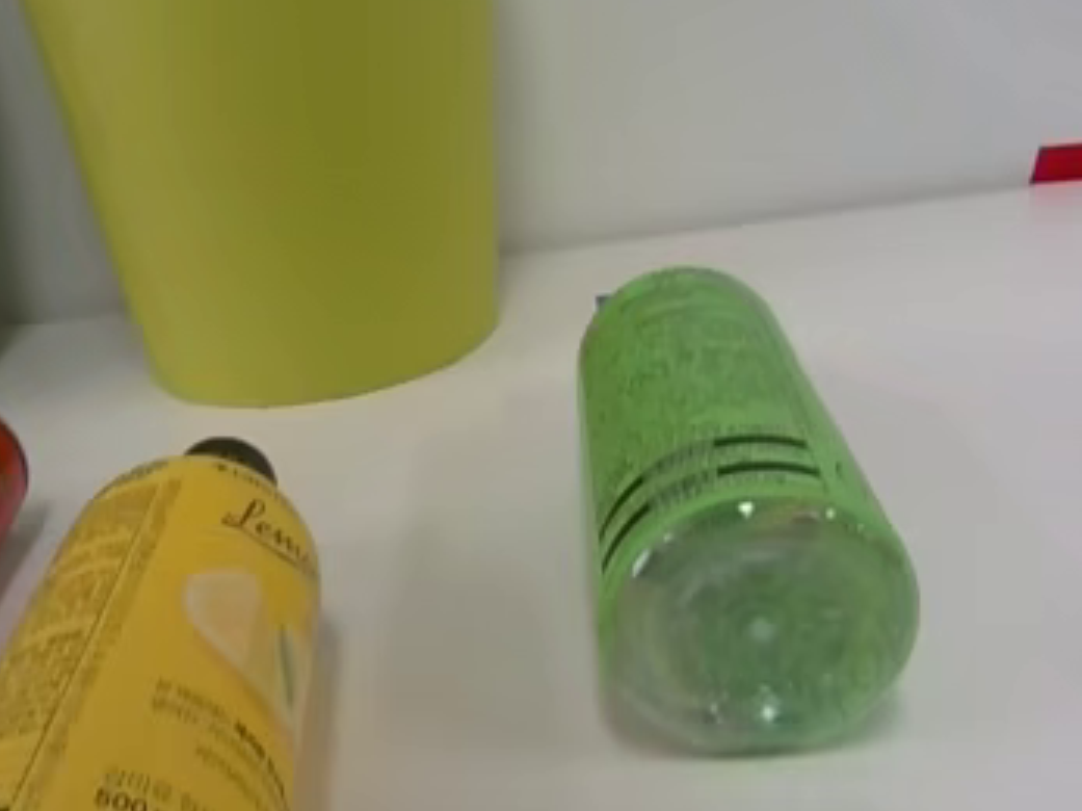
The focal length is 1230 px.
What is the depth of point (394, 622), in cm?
33.4
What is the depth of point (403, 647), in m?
0.322
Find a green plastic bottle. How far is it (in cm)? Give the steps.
Location: (737, 563)
Edges: (593, 519), (873, 499)
Size in pixels = sqrt((873 - 593)^2 + (519 - 499)^2) = 281 px
Real size ≈ 5.7 cm
Depth = focal length * real size / size in pixels = 1230 * 5.7 / 281 = 25.0 cm
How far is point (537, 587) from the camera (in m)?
0.339
